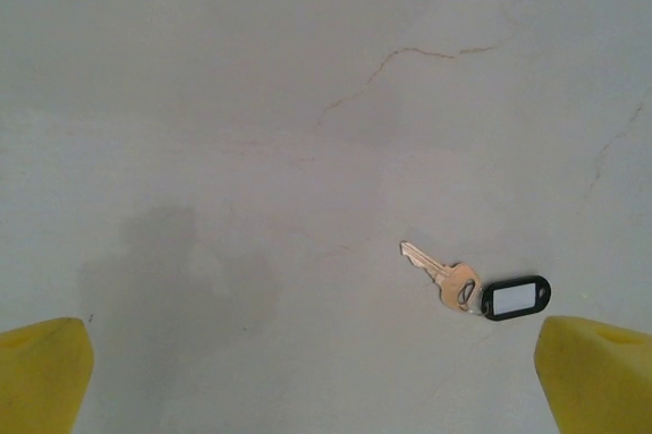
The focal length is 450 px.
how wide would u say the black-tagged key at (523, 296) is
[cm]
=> 2.2
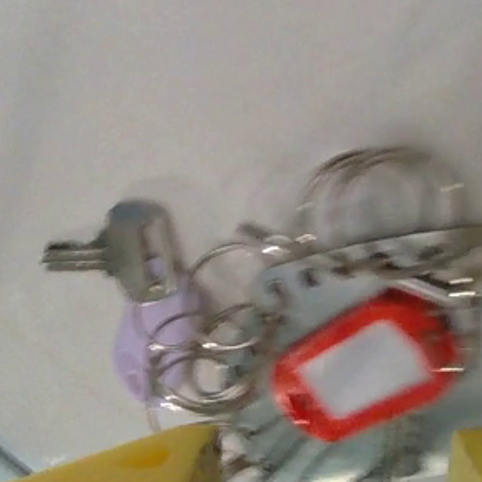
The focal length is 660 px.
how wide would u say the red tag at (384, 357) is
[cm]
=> 2.3
